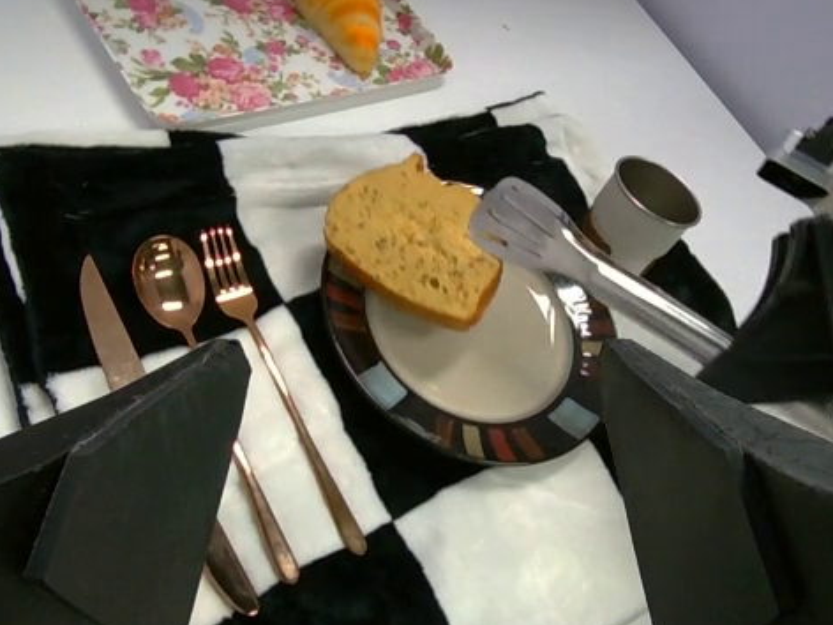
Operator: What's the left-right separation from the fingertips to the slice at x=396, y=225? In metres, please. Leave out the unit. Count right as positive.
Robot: -0.026
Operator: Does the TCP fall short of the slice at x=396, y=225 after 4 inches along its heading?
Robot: Yes
